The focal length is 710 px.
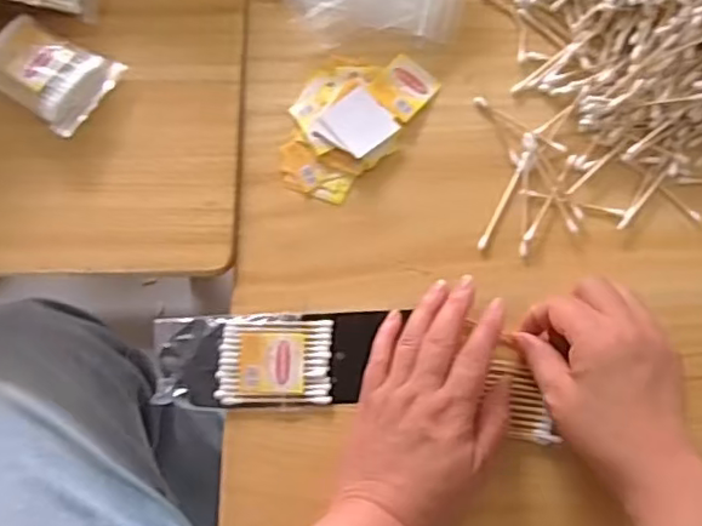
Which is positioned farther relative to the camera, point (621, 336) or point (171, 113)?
point (171, 113)

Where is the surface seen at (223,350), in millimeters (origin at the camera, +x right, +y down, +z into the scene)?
(-85, 59, 475)

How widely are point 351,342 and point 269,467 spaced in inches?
3.80

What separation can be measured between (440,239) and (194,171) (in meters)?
0.179

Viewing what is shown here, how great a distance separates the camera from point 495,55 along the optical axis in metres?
0.513

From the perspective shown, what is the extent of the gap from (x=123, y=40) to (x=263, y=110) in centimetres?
12.4

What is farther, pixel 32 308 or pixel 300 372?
pixel 32 308

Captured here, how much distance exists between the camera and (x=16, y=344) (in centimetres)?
52.0

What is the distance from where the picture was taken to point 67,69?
499mm

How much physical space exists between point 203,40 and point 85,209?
0.161 metres

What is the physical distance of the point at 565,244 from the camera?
0.486 meters

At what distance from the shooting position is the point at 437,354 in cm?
43.5

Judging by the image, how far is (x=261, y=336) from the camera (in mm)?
475

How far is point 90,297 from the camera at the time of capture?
1004 mm

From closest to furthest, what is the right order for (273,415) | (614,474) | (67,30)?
(614,474) < (273,415) < (67,30)

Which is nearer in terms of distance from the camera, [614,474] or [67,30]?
[614,474]

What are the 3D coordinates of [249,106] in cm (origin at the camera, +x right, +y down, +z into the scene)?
(-7.3, -11.3, 51.0)

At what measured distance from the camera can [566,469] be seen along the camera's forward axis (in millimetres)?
452

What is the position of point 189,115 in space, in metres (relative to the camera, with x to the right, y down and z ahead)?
(-0.115, -0.105, 0.507)

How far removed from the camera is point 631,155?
48.8 centimetres

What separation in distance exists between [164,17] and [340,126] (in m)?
0.169

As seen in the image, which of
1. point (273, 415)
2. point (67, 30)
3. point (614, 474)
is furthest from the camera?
point (67, 30)

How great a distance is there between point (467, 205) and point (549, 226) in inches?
2.28
